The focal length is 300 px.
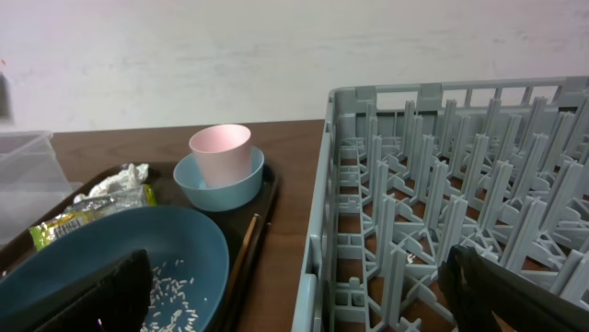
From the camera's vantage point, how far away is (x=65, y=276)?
0.290 metres

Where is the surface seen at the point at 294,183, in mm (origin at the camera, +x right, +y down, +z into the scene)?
(3, 27, 424)

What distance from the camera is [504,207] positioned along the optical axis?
0.999 feet

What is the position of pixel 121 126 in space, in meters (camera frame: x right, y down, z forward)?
(-0.383, -0.085, 0.669)

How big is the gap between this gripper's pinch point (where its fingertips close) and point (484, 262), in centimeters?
5.5

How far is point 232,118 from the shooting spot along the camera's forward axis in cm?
63.2

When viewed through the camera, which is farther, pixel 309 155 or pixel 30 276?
pixel 309 155

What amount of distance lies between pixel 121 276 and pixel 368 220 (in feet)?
0.917

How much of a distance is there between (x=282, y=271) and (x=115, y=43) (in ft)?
1.817

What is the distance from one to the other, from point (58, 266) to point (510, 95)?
65.1 centimetres

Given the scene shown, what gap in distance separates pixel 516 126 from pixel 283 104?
0.387 m

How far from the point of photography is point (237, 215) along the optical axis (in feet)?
1.210

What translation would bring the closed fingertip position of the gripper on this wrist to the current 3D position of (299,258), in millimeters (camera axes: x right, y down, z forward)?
(8, 62, 213)

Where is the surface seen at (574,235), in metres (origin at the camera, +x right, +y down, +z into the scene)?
(0.268, 0.067, 0.280)

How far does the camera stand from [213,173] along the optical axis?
0.357 meters

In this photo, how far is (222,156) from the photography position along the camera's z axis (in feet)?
1.121

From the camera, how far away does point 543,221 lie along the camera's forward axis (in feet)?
0.919

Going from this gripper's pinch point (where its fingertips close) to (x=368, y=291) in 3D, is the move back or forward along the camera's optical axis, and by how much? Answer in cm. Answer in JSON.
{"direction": "forward", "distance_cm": 16.0}

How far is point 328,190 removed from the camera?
25.8cm

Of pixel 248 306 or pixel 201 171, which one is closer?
pixel 248 306

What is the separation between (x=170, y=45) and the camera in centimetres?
56.9

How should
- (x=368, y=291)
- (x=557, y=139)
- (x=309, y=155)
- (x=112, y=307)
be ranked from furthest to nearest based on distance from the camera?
(x=309, y=155)
(x=557, y=139)
(x=368, y=291)
(x=112, y=307)

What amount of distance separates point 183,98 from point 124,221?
0.366m

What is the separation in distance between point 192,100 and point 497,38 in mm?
579

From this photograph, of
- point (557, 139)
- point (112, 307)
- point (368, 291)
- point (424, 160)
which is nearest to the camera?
point (112, 307)

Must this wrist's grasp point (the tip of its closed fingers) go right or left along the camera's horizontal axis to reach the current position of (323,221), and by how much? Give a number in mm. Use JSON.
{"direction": "right", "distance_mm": 23}

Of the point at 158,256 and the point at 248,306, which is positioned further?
the point at 158,256
